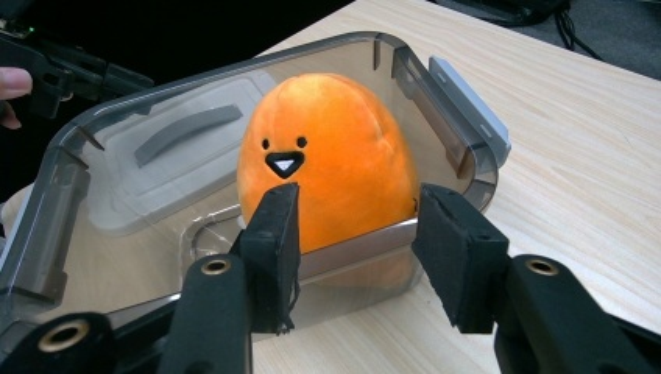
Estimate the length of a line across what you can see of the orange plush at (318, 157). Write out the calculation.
Physical span ≈ 10.5 cm
Edges: (238, 185), (399, 131)
Span in pixels = √((399 - 238)² + (185 - 131)²) = 170 px
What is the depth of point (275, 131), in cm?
19.1
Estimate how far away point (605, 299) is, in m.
0.231
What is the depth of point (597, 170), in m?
0.292
